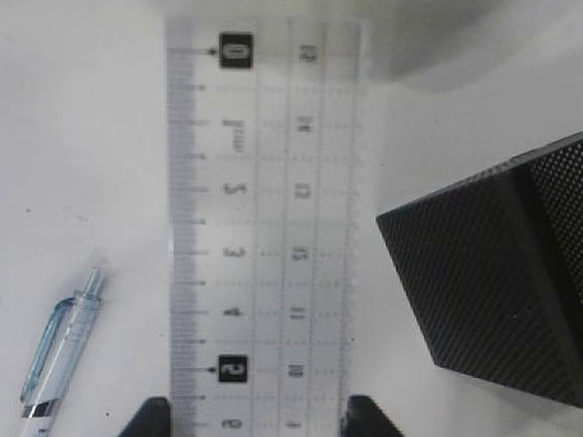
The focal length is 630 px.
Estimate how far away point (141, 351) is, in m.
0.260
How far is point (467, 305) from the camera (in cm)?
21.8
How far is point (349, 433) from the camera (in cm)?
10.3
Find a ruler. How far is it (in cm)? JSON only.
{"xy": [262, 90], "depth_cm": 10.2}
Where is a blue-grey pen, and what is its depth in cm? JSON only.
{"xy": [71, 323], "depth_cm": 24.7}
